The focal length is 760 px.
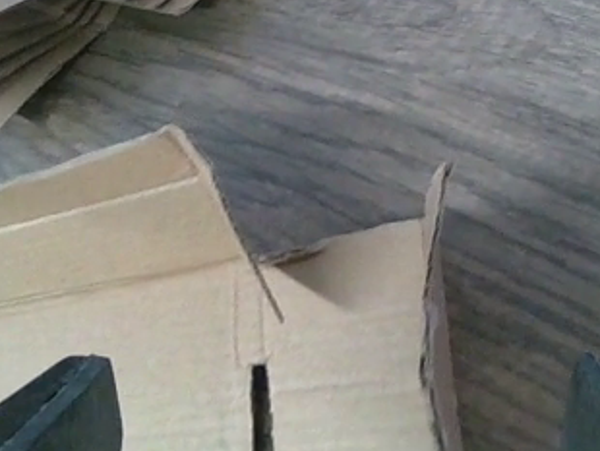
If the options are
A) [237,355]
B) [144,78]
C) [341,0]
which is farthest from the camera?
[144,78]

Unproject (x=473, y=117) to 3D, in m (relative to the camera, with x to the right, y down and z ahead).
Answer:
(0.050, -0.032, 0.216)

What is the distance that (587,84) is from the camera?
20.2 centimetres

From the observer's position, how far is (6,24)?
29.9cm

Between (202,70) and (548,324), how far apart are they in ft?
0.51

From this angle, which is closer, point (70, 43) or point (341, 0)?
point (341, 0)

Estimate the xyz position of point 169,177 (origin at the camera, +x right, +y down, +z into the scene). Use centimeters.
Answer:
(-3.5, -1.3, 20.5)

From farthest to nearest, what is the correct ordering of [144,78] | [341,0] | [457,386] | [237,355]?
[144,78], [341,0], [237,355], [457,386]

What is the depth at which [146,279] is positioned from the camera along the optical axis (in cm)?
24.0

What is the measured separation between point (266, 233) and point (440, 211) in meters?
0.06

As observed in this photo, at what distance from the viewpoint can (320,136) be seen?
24.0cm

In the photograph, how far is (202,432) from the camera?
22.0 cm

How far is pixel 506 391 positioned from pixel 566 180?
0.184ft

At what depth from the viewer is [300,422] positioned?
20.9 centimetres

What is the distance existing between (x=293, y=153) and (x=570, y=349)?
104 millimetres

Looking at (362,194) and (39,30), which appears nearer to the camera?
(362,194)

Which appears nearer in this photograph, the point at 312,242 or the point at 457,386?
the point at 457,386

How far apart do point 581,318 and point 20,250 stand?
0.17m

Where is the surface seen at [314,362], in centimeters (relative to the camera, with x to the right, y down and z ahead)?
(0.4, 3.7, 21.3)

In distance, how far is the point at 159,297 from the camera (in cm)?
23.9

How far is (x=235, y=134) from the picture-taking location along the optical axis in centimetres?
25.8

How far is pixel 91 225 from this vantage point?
0.22 meters

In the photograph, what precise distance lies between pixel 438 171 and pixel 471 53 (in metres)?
0.05
